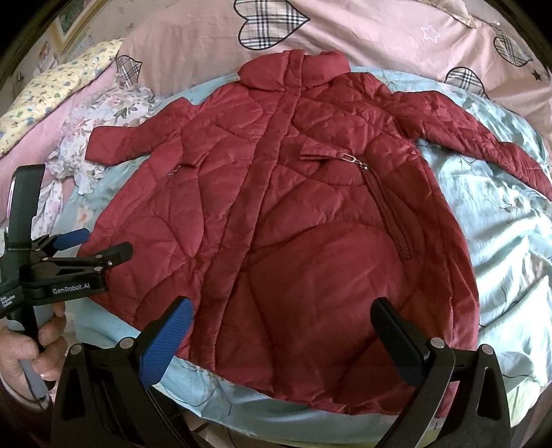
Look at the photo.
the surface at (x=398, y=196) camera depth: 19.6 centimeters
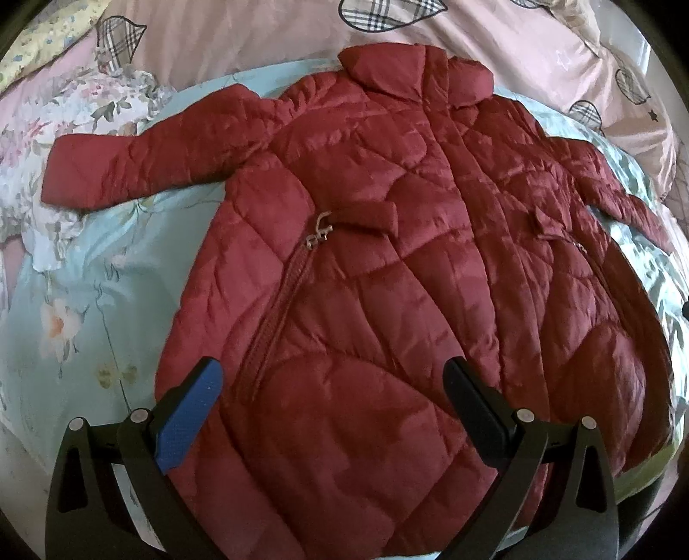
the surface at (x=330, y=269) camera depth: 19.8 centimeters
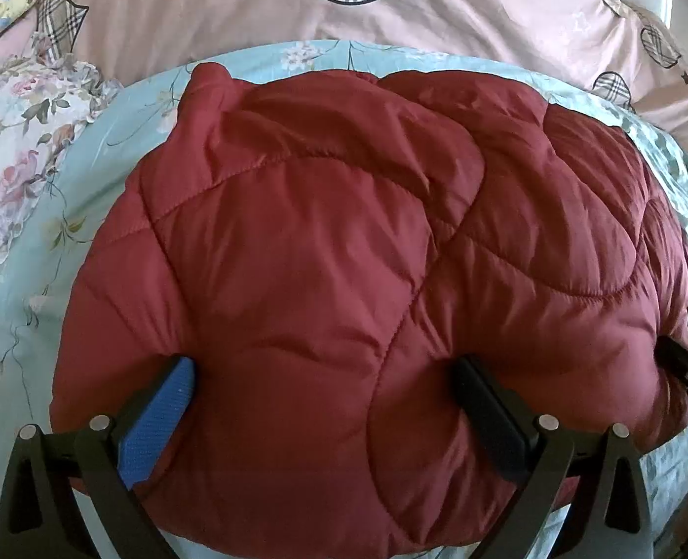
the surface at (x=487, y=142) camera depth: 13.4 centimeters
